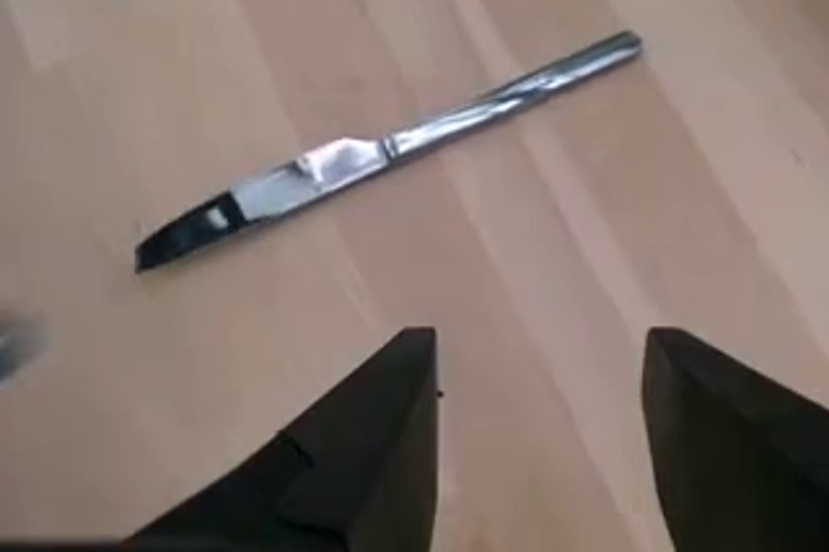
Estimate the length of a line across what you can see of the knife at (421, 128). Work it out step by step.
True size ~ 22.6 cm
Edge pixels: (135, 256), (637, 33)
Size in the image = sqrt((637 - 135)**2 + (256 - 33)**2) = 549 px
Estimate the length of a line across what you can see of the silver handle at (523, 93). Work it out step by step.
True size ~ 11.5 cm
Edge pixels: (390, 152), (641, 41)
Size in the image = sqrt((641 - 390)**2 + (152 - 41)**2) = 274 px
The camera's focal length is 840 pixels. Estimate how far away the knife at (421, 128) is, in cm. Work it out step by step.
Depth = focal length * true size / size in the image = 840 * 22.6 / 549 = 34.6 cm
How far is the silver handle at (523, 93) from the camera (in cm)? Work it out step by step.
Depth = focal length * true size / size in the image = 840 * 11.5 / 274 = 35.3 cm
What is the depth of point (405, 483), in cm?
7.8
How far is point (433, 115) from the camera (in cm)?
35.1
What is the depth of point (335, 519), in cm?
6.1
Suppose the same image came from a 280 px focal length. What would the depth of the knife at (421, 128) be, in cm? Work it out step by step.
Depth = focal length * true size / size in the image = 280 * 22.6 / 549 = 11.5 cm
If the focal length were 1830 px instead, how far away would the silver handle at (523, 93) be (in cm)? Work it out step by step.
Depth = focal length * true size / size in the image = 1830 * 11.5 / 274 = 76.8 cm
